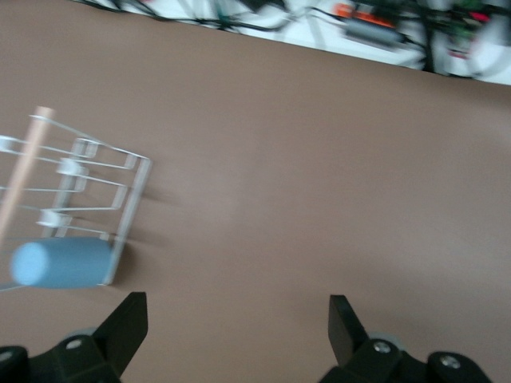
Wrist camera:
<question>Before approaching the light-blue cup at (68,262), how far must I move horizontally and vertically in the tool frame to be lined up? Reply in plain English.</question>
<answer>It's 23.7 cm to the left and 4.7 cm down in the gripper's frame.</answer>
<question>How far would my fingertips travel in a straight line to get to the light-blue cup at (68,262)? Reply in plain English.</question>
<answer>I'd put it at 33.5 cm.</answer>
